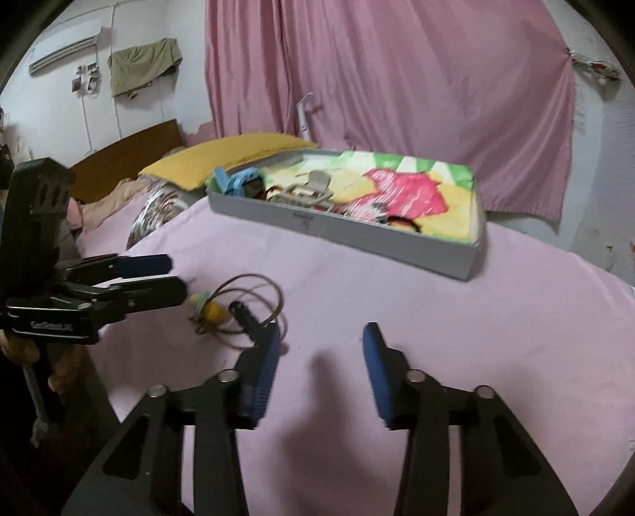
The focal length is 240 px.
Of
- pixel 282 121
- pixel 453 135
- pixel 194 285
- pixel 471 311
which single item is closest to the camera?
pixel 471 311

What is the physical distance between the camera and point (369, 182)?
15.03 inches

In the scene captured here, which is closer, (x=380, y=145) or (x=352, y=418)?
(x=352, y=418)

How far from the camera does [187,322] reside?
167 millimetres

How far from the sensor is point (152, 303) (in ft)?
0.35

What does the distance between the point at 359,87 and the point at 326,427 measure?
160.8cm

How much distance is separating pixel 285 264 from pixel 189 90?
2861mm

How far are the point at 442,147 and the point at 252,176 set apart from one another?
130.4 centimetres

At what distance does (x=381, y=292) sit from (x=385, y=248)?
0.163 ft

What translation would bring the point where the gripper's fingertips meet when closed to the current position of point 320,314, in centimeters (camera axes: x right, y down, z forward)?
(0.0, -0.3, 4.4)

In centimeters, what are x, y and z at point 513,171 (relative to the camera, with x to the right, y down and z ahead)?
(110.6, -54.6, 97.1)

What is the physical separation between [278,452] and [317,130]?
170.6 cm

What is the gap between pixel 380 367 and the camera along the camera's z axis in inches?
3.36

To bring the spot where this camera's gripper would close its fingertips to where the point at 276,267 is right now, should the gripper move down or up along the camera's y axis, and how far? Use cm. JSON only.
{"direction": "up", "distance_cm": 3.6}

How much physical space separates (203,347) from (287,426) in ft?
0.26

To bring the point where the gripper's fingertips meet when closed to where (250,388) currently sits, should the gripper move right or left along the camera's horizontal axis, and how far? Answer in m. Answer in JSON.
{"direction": "left", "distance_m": 0.024}

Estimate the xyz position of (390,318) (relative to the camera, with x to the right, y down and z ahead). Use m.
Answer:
(0.052, 0.036, 0.168)

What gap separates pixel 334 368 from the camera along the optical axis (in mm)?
139

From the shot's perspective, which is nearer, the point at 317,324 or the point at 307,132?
the point at 317,324

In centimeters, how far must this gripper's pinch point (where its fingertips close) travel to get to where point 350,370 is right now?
3.3

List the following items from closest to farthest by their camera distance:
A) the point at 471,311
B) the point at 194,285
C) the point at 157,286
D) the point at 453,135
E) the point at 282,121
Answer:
the point at 157,286 < the point at 471,311 < the point at 194,285 < the point at 453,135 < the point at 282,121

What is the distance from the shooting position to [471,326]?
0.509 ft

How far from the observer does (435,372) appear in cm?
13.1

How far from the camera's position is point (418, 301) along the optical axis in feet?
0.59

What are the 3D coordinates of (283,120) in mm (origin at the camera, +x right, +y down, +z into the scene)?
(-252, -1074, 1542)

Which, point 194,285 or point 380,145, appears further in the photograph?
point 380,145

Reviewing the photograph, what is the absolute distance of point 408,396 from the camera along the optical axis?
6.9 centimetres
